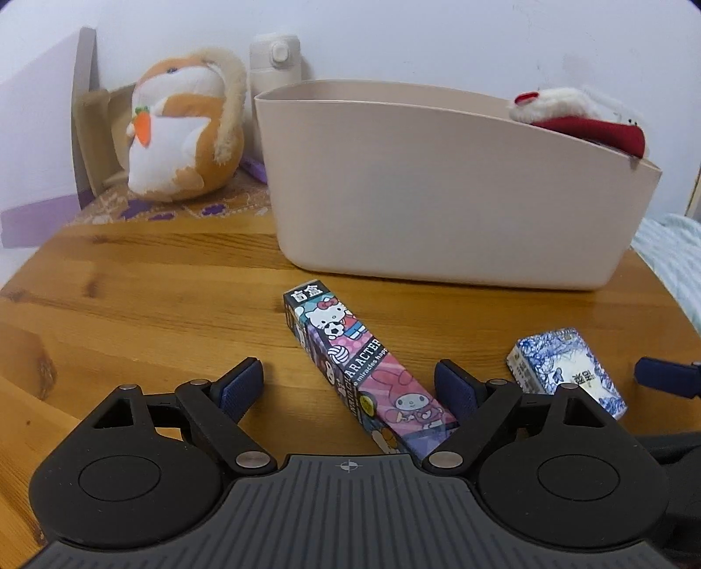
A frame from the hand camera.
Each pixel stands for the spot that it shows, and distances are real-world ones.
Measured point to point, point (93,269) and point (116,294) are 6 cm apart.
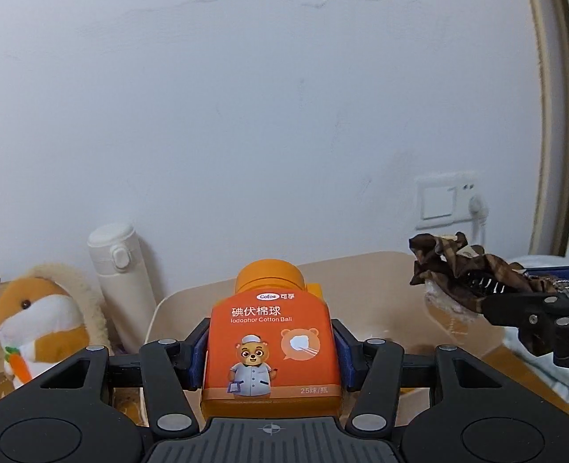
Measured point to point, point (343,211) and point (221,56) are 27 cm apart.
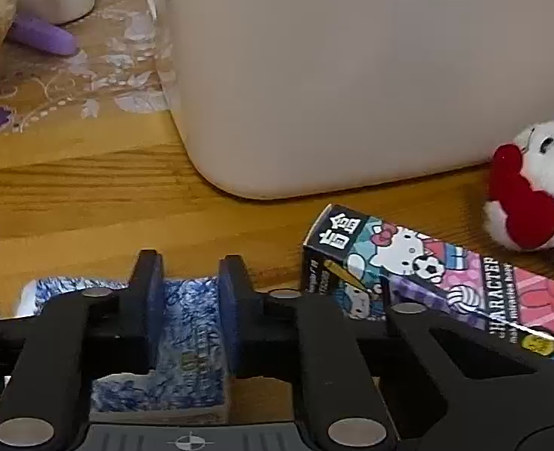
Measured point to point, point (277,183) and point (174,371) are 11 cm apart.
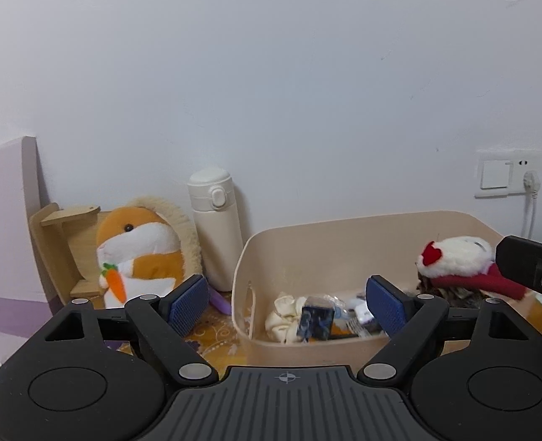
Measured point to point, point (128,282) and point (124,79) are 30 cm apart.
